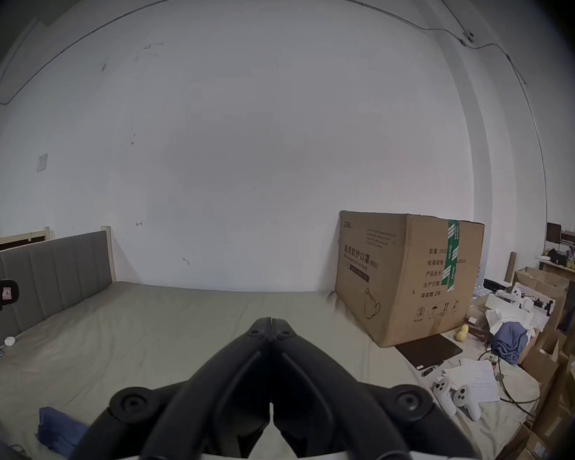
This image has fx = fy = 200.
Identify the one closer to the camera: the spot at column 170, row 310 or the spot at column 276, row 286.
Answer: the spot at column 170, row 310
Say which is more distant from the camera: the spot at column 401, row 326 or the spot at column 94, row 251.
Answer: the spot at column 94, row 251
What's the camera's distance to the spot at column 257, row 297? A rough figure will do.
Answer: 106 cm
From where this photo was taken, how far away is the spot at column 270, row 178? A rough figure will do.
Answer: 111 cm
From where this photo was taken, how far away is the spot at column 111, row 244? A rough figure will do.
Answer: 100 cm
